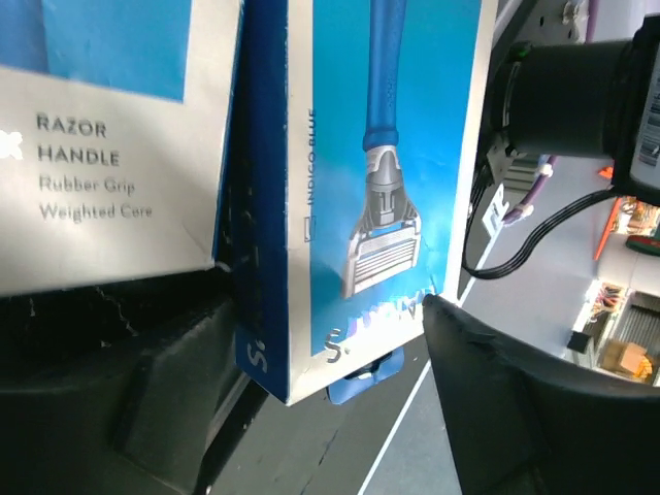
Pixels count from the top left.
* **measured depth of point column 290, row 408 (m):** 0.191
* **point column 169, row 149 camera range (m):** 0.089
* **larger camera distance point column 168, row 398 or point column 395, row 178:** point column 395, row 178
* **point column 612, row 284 observed depth (m):** 0.597
* **camera-to-point column 314, row 442 distance (m):** 0.209
* **point column 250, row 257 range from camera (m):** 0.131
* **Distance (point column 314, row 442, point column 168, row 398) (m):** 0.161
